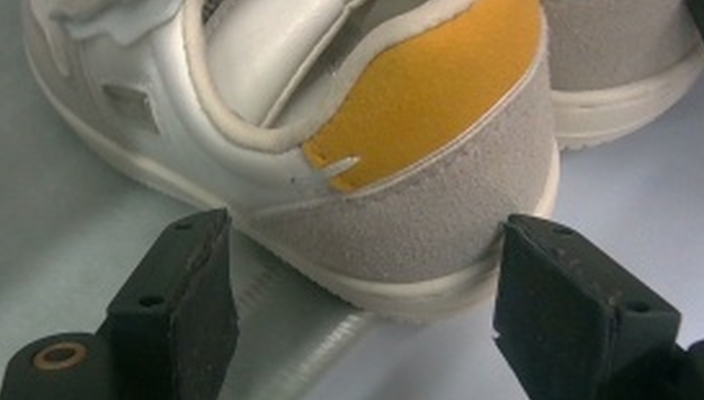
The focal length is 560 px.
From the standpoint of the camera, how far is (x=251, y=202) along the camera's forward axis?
0.103m

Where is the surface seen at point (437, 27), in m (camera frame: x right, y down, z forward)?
(0.011, -0.023, 0.077)

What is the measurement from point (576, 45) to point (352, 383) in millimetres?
90

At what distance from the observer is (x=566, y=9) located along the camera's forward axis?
0.379 feet

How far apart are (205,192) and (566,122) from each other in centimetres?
8.6

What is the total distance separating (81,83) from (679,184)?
154mm

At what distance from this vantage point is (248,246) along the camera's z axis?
14.6 centimetres

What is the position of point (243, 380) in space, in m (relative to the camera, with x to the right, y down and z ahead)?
(-0.026, 0.043, 0.129)

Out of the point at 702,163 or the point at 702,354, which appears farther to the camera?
the point at 702,163

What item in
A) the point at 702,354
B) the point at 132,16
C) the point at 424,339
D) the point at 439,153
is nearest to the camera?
the point at 702,354

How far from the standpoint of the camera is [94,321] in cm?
14.0

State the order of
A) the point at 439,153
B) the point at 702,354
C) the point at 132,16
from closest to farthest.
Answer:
the point at 702,354, the point at 439,153, the point at 132,16

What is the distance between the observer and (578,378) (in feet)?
0.244

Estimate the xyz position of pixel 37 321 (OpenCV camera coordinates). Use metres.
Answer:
(-0.084, 0.032, 0.141)

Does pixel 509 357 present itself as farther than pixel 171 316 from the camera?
Yes

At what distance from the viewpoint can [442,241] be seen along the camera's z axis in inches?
3.79

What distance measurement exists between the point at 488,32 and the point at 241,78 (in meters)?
0.051

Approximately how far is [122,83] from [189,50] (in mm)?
25

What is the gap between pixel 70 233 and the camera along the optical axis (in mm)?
152

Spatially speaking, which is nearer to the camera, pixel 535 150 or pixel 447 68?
pixel 447 68

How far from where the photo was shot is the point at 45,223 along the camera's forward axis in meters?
0.154

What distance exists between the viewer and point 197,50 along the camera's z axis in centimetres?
10.4
